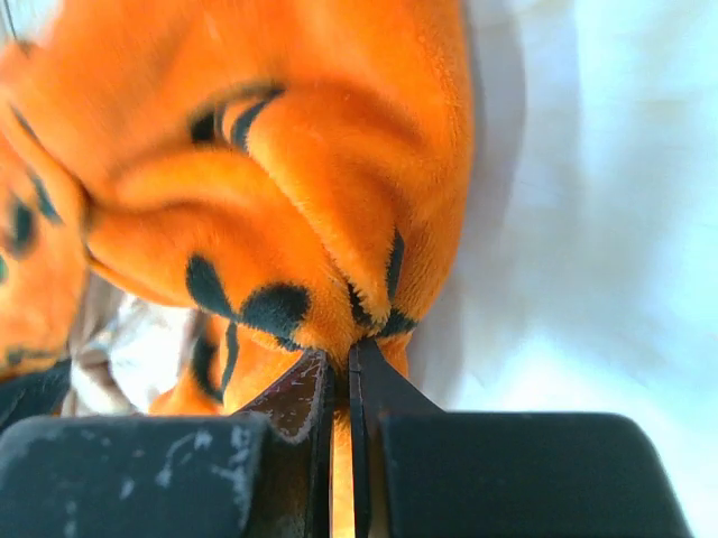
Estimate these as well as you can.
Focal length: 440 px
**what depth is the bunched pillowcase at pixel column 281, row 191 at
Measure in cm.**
13.7 centimetres.

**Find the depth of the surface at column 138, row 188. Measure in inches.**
6.7 inches.

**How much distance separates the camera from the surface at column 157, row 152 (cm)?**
16.7 centimetres.

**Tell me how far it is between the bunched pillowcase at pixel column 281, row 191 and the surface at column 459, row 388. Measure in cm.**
9.9 centimetres.

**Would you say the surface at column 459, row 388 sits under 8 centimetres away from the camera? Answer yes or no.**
No.

